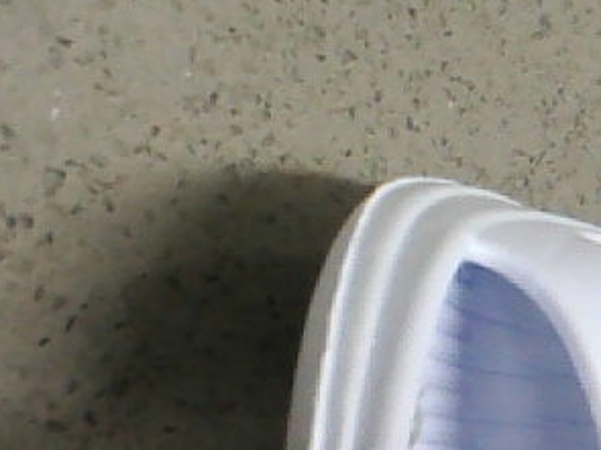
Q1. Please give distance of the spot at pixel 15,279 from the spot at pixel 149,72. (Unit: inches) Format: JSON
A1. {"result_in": 2}

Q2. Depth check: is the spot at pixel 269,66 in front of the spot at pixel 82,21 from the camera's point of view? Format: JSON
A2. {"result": false}

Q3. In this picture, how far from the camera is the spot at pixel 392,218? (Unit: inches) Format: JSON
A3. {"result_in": 5}

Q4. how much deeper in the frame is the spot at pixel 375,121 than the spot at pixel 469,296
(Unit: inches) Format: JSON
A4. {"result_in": 3}

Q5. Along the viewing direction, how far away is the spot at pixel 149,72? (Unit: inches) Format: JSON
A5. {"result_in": 7}

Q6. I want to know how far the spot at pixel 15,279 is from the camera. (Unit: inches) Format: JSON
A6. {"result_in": 6}

